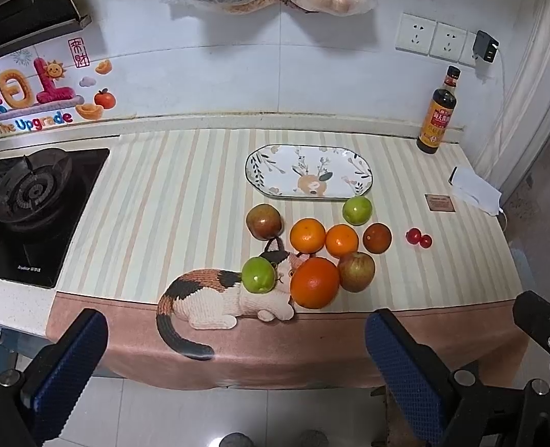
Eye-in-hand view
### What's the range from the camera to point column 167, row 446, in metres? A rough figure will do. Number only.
0.93

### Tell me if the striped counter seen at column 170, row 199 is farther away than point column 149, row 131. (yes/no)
no

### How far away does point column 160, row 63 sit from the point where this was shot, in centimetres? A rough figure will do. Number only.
62

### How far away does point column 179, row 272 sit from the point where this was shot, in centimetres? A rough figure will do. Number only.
54

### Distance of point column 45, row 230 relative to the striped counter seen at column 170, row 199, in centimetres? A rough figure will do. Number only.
31

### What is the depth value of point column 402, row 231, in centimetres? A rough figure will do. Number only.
61

